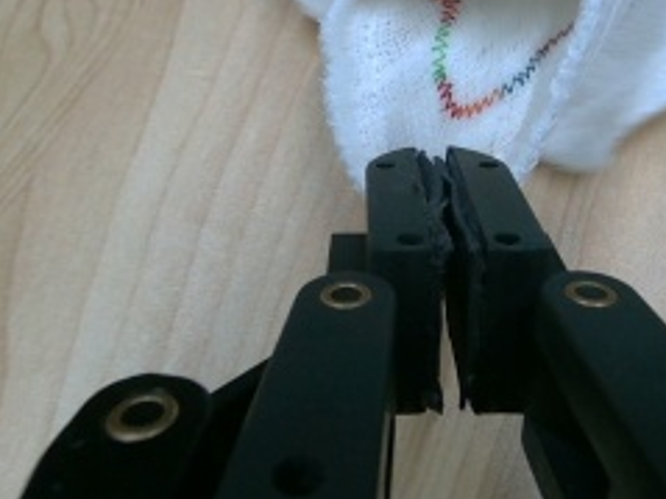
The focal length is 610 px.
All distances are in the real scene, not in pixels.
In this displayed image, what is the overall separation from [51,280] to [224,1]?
8.2 centimetres

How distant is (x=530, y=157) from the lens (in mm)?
118

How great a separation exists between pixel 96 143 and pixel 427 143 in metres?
0.079

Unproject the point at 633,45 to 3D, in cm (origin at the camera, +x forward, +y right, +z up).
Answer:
(12.5, 6.6, 4.5)

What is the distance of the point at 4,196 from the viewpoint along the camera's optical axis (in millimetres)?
146

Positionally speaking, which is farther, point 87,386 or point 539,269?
point 87,386

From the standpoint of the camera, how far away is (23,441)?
0.125m

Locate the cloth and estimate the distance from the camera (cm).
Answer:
(452,65), 12.9 cm

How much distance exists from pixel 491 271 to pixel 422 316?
0.011 m

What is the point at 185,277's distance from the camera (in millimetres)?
132

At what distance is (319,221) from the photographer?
0.133m

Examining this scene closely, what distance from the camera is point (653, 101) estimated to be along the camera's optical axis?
0.401ft

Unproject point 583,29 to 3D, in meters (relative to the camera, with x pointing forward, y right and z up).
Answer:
(0.109, 0.048, 0.042)

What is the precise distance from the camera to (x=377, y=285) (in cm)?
7.5

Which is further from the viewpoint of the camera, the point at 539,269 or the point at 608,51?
the point at 608,51

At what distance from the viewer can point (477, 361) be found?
0.263 feet

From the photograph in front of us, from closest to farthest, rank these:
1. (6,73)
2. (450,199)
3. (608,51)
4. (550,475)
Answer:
(550,475)
(450,199)
(608,51)
(6,73)
